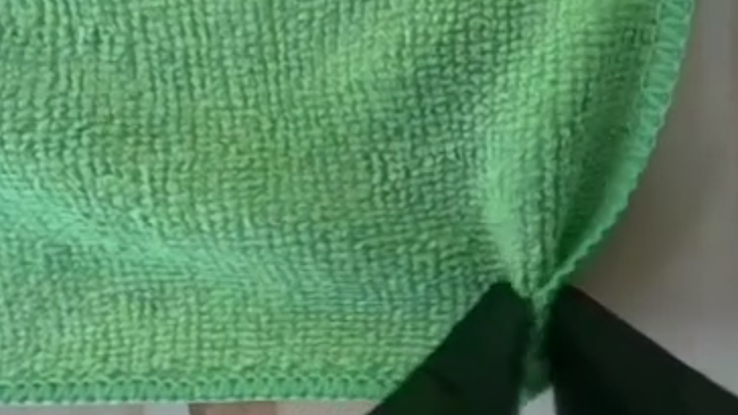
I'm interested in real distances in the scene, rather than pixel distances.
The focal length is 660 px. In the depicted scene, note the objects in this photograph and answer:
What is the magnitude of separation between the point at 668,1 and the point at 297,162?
0.059 meters

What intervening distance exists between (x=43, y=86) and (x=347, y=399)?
0.066 meters

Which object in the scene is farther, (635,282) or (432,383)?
(635,282)

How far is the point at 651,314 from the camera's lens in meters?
0.099

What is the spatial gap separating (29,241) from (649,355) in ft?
0.308

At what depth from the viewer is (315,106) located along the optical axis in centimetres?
9.9

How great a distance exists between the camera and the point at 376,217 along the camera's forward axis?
10.1 centimetres

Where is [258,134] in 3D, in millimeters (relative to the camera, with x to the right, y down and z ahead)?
(-16, -11, 102)

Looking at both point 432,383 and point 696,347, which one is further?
point 696,347

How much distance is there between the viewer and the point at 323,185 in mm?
101

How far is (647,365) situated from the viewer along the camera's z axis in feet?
0.234

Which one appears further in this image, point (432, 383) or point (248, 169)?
point (248, 169)

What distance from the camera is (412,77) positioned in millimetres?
95

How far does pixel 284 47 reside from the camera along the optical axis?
0.323ft

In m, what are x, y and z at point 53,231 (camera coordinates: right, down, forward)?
(-0.048, 0.004, 0.110)

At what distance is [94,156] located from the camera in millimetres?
105

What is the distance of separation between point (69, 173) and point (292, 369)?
4.4 cm

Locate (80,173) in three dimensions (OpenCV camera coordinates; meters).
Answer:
(-0.042, -0.005, 0.105)

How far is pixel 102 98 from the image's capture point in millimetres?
104

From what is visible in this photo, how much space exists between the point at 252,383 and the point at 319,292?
0.063 ft

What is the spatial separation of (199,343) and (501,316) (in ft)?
0.165
